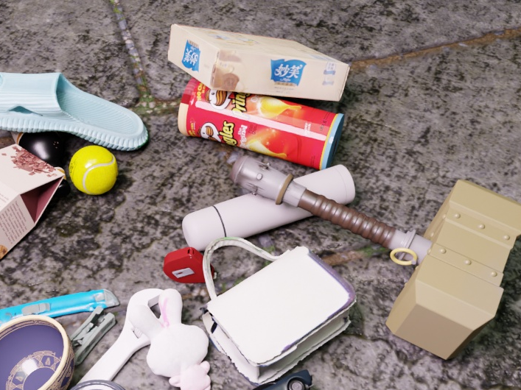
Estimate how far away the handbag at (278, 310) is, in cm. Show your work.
Edge pixels: (204, 307), (352, 306)
Real size across the view ≈ 17.1 cm
Size in pixels = √((352 - 204)² + (307 - 306)²) = 148 px
Focal length ≈ 680 px
Depth = focal length · real size / size in pixels = 680 · 17.1 / 148 = 78.6 cm
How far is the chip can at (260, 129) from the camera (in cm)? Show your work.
Edge pixels: (180, 103), (337, 143)
Real size across the view ≈ 22.4 cm
Size in pixels = √((337 - 180)² + (143 - 103)²) = 162 px
Depth = focal length · real size / size in pixels = 680 · 22.4 / 162 = 94.0 cm
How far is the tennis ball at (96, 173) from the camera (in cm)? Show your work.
Edge pixels: (93, 144), (93, 195)
Real size across the view ≈ 6.8 cm
Size in pixels = 195 - 144 = 51 px
Depth = focal length · real size / size in pixels = 680 · 6.8 / 51 = 90.7 cm
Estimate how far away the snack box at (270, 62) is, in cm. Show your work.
Edge pixels: (167, 52), (347, 77)
Real size across the view ≈ 25.4 cm
Size in pixels = √((347 - 167)² + (77 - 52)²) = 182 px
Depth = focal length · real size / size in pixels = 680 · 25.4 / 182 = 94.9 cm
